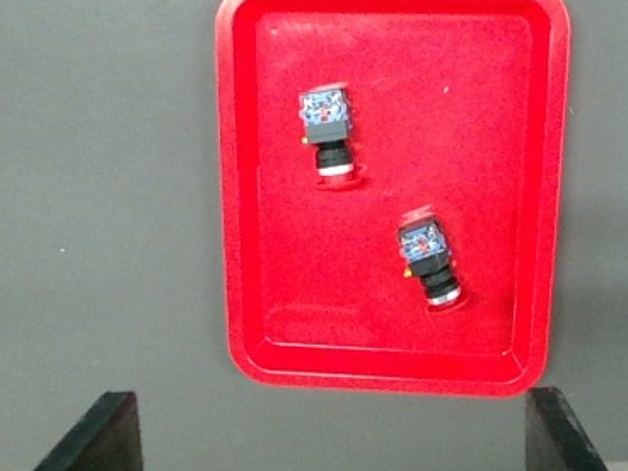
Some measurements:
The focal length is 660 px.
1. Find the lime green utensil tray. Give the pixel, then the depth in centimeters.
This photo doesn't show any lime green utensil tray.
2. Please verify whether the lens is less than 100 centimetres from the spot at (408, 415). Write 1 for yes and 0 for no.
1
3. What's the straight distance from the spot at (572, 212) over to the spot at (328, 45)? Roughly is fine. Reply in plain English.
~24 centimetres
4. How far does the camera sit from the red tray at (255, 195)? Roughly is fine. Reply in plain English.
Looks like 56 centimetres.
